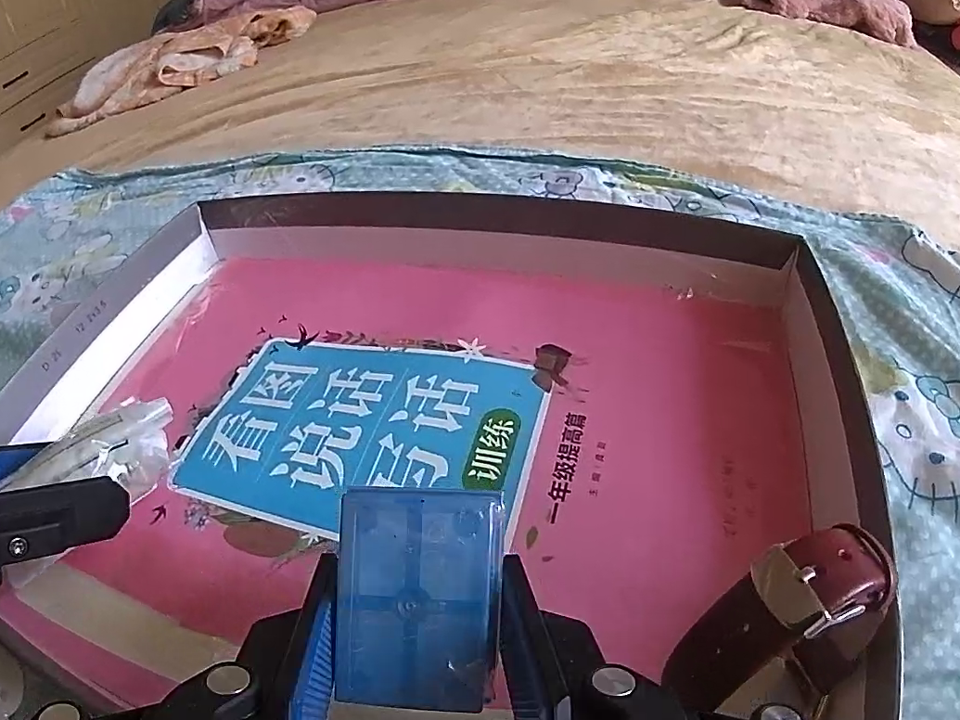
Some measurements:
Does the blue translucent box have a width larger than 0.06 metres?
no
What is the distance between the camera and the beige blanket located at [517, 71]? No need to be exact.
0.47 metres
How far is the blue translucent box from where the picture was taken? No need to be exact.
0.10 metres
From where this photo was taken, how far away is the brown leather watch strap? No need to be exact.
0.07 metres
